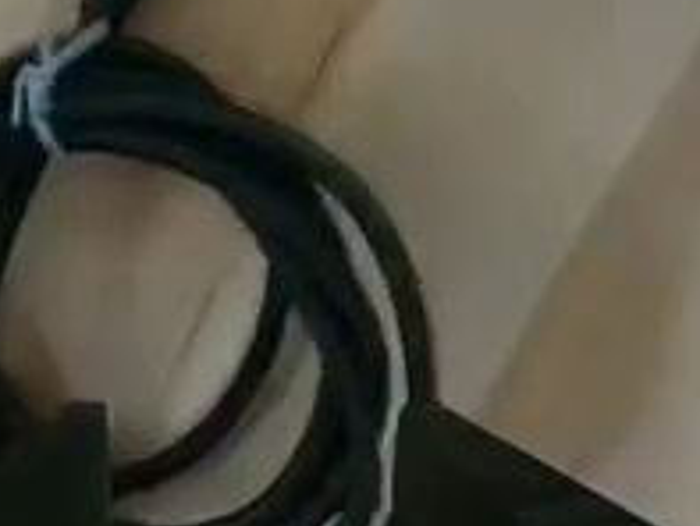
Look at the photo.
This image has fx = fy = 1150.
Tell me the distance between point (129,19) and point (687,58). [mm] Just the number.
78
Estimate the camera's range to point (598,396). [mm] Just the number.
185
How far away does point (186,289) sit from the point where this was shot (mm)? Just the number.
172
